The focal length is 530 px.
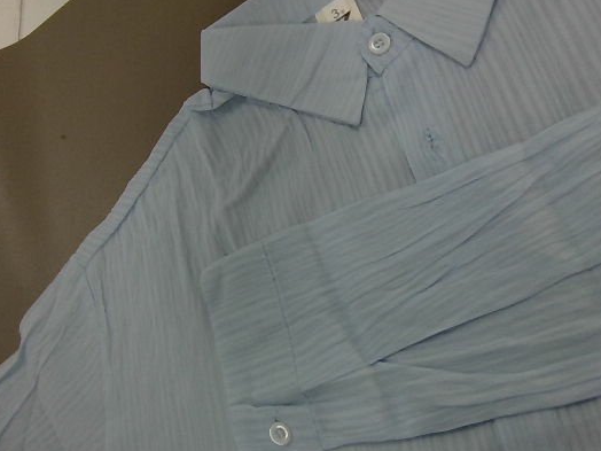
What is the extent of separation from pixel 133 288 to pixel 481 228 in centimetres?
22.7

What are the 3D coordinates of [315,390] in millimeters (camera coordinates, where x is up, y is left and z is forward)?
(-87, -8, 278)

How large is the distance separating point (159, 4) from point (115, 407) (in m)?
0.284

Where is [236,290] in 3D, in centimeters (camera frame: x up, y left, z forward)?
(-3.9, 3.8, 31.5)

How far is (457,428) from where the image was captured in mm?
241

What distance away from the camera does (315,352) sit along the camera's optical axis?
11.09 inches

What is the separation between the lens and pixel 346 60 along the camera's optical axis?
30.7cm

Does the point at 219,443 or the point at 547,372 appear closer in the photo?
the point at 547,372

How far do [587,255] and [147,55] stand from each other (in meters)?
0.319

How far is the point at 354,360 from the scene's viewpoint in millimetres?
270

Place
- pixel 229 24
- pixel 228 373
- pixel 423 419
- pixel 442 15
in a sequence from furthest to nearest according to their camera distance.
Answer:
1. pixel 229 24
2. pixel 228 373
3. pixel 442 15
4. pixel 423 419

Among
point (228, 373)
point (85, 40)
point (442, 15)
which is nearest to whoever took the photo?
point (442, 15)

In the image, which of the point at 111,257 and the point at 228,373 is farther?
the point at 111,257

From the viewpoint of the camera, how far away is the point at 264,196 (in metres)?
0.320

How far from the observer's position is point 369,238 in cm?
28.0

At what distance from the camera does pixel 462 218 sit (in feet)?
0.842

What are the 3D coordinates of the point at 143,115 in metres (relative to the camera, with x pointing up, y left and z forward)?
(0.078, 0.110, 0.382)

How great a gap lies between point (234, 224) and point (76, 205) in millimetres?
146

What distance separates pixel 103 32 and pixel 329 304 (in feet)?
0.949

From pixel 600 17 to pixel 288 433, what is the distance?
25.8 centimetres

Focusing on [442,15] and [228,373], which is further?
[228,373]

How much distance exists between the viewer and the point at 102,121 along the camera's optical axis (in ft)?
1.320

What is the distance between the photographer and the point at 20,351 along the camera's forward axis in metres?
0.395
